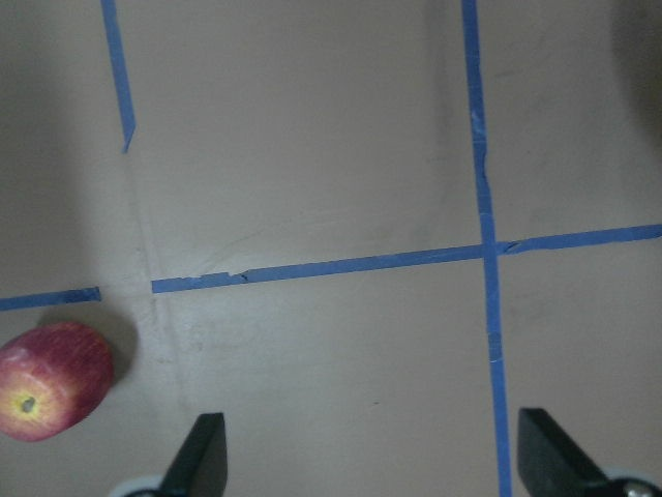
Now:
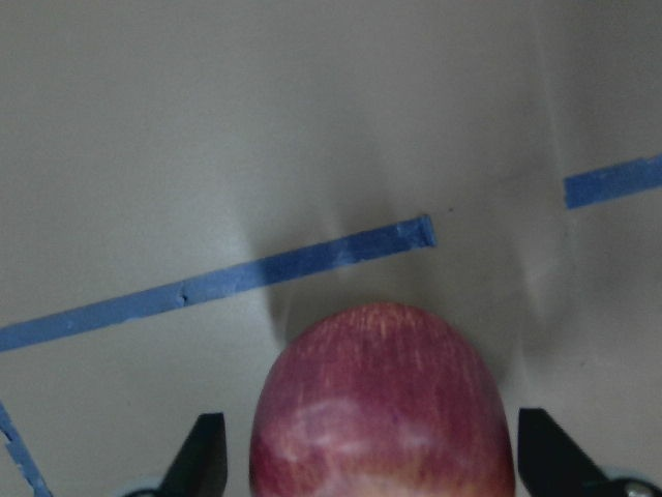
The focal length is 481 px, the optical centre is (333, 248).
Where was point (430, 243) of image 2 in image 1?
[98, 299]
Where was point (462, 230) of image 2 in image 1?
[111, 295]
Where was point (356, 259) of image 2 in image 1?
[66, 301]
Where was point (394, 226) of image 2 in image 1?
[83, 289]
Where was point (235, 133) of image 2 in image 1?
[20, 239]
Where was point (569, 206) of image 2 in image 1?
[153, 292]
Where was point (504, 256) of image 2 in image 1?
[128, 309]
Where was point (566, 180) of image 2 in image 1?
[152, 281]
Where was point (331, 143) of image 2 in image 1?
[60, 250]
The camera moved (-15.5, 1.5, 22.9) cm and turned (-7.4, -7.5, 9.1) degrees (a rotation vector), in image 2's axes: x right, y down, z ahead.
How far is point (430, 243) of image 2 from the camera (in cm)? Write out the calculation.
Same point in image 1: (98, 299)
Lens distortion: small
Without the rotation = (98, 299) rotated by (7.4, 7.5, -9.1) degrees = (179, 265)
Shift in x = 179 - 430 = -251 px
Pixels from centre = 179 - 333 = -154 px
Depth = (focal length * move right - pixels from centre * move ahead) / shift = (481 * (-15.5) - (-154) * 22.9) / (-251) = (-7455.5 - (-3526.6)) / (-251) = -3928.9 / (-251) = 15.7 cm
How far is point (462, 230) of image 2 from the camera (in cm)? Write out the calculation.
Same point in image 1: (111, 295)
Lens distortion: small
Without the rotation = (111, 295) rotated by (7.4, 7.5, -9.1) degrees = (189, 260)
Shift in x = 189 - 462 = -273 px
Pixels from centre = 189 - 333 = -144 px
Depth = (focal length * move right - pixels from centre * move ahead) / shift = (481 * (-15.5) - (-144) * 22.9) / (-273) = (-7455.5 - (-3297.6)) / (-273) = -4157.9 / (-273) = 15.2 cm
